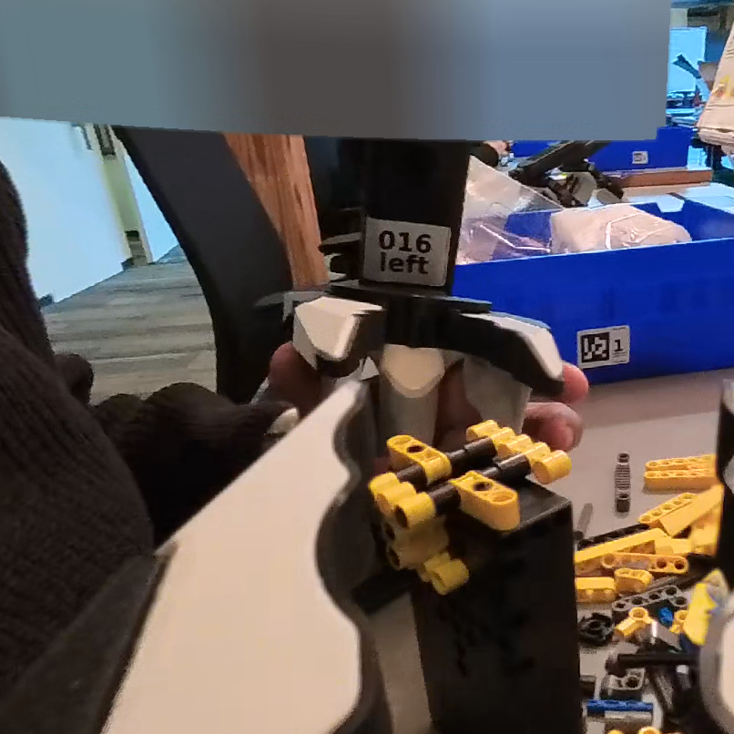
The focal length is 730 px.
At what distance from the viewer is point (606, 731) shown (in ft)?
0.744

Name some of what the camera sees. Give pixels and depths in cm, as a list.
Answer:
- blue bin (675, 283): 50.2 cm

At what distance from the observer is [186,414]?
1.401 ft

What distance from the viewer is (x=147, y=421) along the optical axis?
42.9cm

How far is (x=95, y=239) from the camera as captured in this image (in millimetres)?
5385

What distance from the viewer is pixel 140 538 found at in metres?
0.313

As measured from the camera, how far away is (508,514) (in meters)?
0.170

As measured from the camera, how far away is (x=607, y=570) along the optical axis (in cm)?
31.6

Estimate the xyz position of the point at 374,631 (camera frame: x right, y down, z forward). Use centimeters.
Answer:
(0.6, 11.5, 31.3)

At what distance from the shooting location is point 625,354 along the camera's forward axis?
528 millimetres
